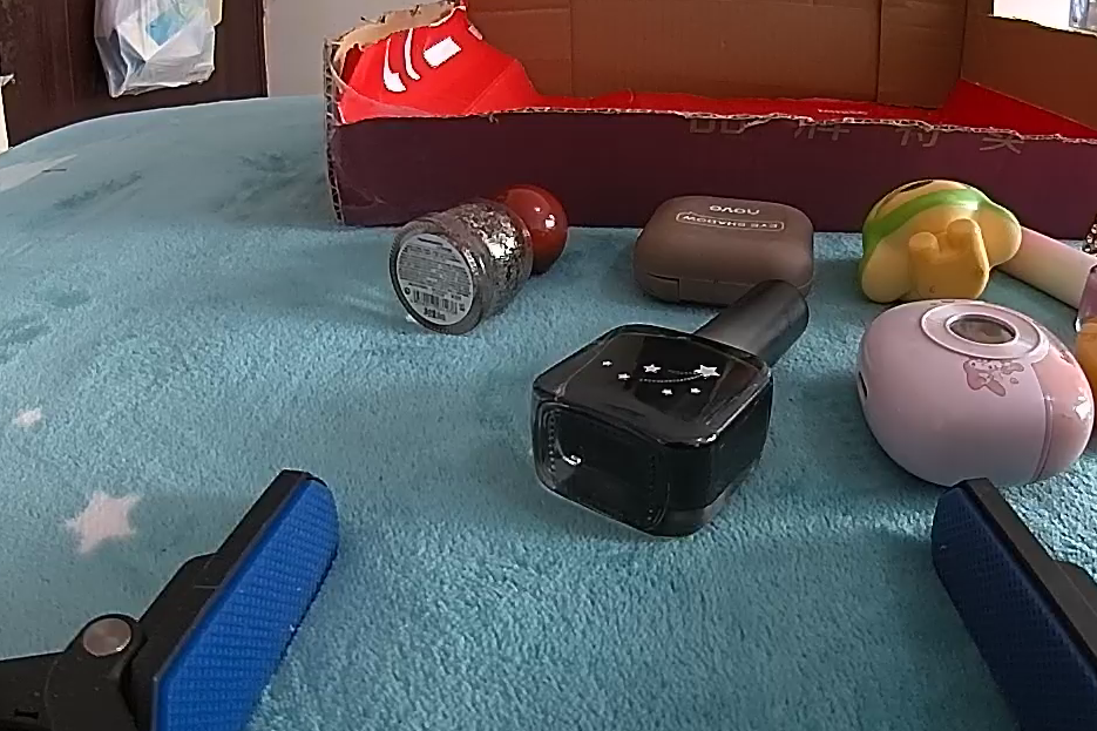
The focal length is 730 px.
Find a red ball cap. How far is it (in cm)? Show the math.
Pixel: (537, 227)
Edge pixels: (520, 184), (558, 258)
Size in the image = √((558 - 520)² + (258 - 184)²) = 83 px
Real size ≈ 2.4 cm
Depth = focal length × real size / size in the image = 730 × 2.4 / 83 = 21.1 cm
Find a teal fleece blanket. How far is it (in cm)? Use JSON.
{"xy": [52, 421], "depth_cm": 12.1}
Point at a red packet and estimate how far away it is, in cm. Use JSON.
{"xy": [433, 75], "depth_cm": 34.2}
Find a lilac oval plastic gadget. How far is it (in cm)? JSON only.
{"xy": [973, 392], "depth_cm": 11.2}
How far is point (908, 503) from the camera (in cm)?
11.5
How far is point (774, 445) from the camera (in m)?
0.133
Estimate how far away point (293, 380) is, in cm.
14.7
